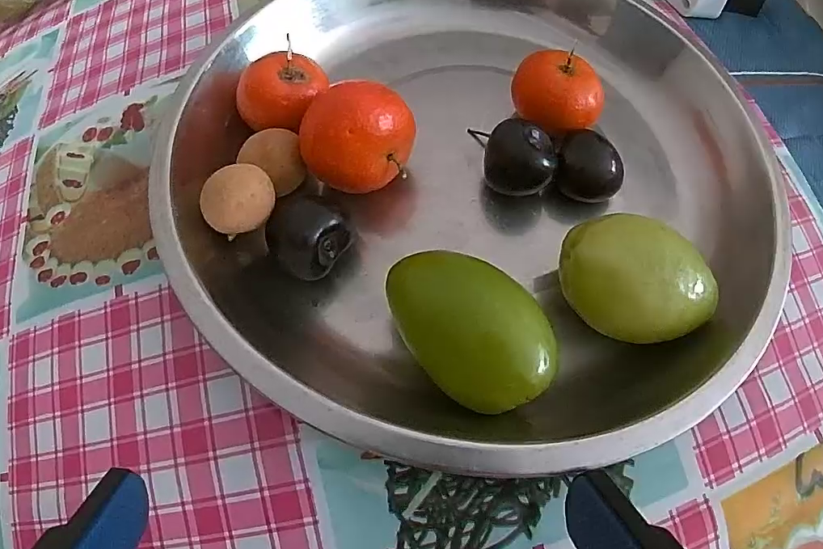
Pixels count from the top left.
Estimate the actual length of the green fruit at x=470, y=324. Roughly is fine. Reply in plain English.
51 millimeters.
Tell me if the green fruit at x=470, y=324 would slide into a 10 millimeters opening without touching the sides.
No.
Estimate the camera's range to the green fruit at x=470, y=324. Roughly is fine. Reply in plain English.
Depth: 123 millimeters.
